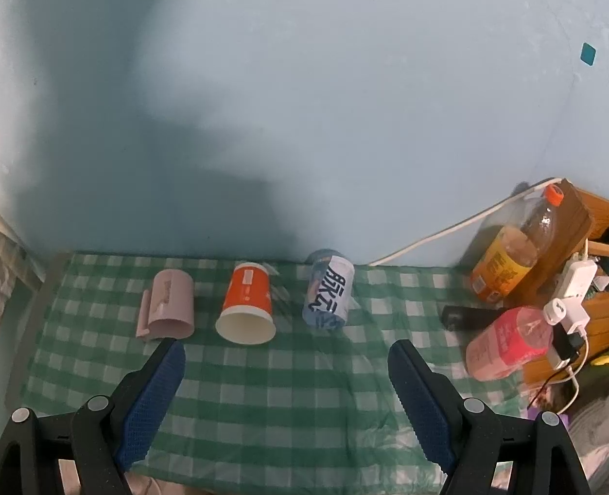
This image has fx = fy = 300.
> How far away does the surface at (355, 457) sit from the point where this was shot, in centimetres? A rough figure will do.
Its depth is about 34cm.
> Calculate the distance from the surface at (131, 276) to the surface at (319, 488). [centimetres] A rough figure will do.
About 50cm.
> Relative to the camera, is the surface at (131, 276) nearer than the surface at (188, 433)? Yes or no?
No
> What is the Euclidean distance between the surface at (296, 470) and the surface at (171, 442), in centimetres? A rough figure will do.
It's about 19cm.
> From this vantage point, how far off is the surface at (206, 12), in centimetres? A rough figure will do.
Roughly 23cm from the viewpoint.
